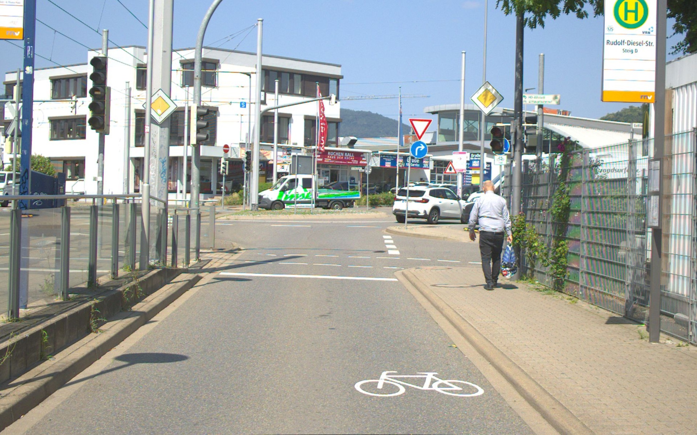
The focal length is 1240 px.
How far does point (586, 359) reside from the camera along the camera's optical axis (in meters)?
10.9

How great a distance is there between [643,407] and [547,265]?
12077mm

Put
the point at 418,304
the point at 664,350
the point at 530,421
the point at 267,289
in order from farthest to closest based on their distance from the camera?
the point at 267,289, the point at 418,304, the point at 664,350, the point at 530,421

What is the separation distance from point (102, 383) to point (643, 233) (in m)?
7.05

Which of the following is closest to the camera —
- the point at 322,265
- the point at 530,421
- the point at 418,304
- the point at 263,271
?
the point at 530,421

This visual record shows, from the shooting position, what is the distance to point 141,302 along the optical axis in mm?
14463

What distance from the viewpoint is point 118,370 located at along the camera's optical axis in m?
10.5

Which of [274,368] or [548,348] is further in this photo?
[548,348]

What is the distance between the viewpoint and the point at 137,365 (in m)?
10.7

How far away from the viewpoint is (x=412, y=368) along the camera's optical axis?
1075cm

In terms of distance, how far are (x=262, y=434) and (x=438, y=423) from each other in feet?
3.96

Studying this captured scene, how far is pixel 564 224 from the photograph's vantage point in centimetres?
1916

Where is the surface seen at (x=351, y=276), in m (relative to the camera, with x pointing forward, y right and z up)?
(22.14, 0.09, -1.11)

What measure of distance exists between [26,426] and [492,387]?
3703 millimetres

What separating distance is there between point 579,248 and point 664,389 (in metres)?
8.63

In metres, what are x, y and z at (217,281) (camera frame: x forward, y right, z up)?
(19.71, -2.04, -1.08)

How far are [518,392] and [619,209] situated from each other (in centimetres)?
633

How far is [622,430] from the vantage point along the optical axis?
7776mm

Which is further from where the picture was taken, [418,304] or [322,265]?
[322,265]

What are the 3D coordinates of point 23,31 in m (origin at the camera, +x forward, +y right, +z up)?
(11.28, -2.93, 1.64)

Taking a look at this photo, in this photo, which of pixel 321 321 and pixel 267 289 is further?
pixel 267 289

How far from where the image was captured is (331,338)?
1285 centimetres

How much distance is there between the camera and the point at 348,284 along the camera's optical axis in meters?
19.9
